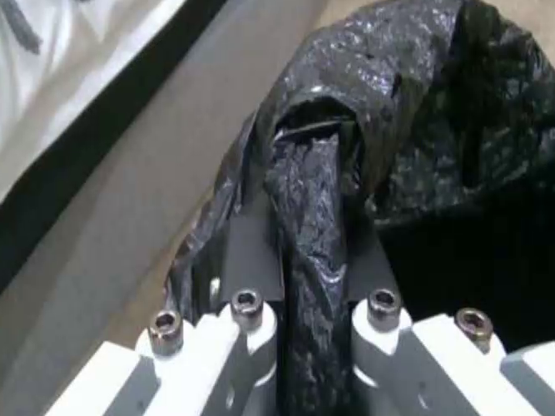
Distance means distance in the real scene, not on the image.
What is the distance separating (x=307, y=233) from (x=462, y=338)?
0.124ft

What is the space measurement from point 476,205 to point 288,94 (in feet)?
0.384

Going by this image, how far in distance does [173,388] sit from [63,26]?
0.340 metres

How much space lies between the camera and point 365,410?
9.6 centimetres

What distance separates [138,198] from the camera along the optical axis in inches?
22.09

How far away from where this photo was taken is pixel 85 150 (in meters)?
0.434

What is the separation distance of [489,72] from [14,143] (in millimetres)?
358

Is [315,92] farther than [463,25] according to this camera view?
No

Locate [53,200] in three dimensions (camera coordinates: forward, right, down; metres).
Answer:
(0.411, -0.234, -0.006)

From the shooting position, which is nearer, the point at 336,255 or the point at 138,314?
the point at 336,255

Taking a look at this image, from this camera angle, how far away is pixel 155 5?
1.429 feet

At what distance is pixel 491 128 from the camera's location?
0.584ft

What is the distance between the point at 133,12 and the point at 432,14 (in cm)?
35.5

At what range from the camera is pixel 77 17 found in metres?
0.346

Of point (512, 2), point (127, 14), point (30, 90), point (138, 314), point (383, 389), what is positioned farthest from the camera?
point (512, 2)

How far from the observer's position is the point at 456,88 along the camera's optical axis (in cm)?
16.3

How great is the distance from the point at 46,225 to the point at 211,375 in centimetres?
40.7

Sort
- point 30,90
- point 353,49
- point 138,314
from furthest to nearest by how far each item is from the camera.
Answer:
point 138,314 → point 30,90 → point 353,49

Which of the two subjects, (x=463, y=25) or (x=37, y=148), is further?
(x=37, y=148)

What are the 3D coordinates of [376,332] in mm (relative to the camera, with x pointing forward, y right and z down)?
(92, 22, 21)

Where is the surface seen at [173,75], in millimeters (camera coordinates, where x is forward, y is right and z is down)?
(566, -148, -141)

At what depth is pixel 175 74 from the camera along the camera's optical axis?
0.572 m

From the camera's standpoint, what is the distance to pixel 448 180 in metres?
0.183
